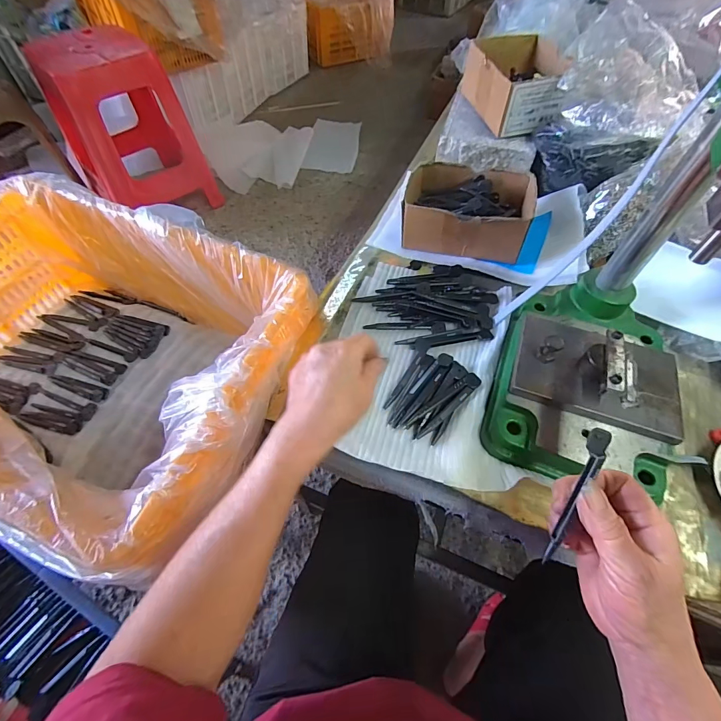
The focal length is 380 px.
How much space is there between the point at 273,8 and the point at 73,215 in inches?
63.31

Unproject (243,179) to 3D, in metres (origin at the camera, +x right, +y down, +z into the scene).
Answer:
(-0.438, -0.673, 1.414)

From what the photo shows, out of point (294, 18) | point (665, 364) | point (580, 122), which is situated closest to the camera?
point (665, 364)

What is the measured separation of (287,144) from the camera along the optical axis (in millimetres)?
1529

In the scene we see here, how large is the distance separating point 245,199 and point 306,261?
14.53 inches

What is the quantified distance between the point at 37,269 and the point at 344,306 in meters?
0.500

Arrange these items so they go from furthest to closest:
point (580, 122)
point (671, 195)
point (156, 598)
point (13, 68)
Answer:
point (13, 68) > point (580, 122) > point (671, 195) > point (156, 598)

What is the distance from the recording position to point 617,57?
1.480 ft

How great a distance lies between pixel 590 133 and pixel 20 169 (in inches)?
69.36

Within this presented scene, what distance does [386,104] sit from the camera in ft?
5.486

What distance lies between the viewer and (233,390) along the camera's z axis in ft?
1.213

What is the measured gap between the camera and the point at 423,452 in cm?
36.7

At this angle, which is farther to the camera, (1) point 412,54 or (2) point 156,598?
(1) point 412,54

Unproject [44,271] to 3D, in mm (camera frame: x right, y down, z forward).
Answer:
(-499, -140, 598)

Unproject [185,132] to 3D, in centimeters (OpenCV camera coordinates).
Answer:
(-53.6, -69.7, 116.0)

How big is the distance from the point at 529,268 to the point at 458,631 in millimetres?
668

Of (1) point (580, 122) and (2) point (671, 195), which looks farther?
(1) point (580, 122)

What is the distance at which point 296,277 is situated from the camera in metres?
0.451

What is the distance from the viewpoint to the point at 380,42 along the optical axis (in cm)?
194.4

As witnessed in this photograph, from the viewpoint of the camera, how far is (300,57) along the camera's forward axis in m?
1.778

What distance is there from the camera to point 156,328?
2.010 feet

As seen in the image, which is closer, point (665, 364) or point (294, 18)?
point (665, 364)

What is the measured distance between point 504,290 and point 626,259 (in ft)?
0.425
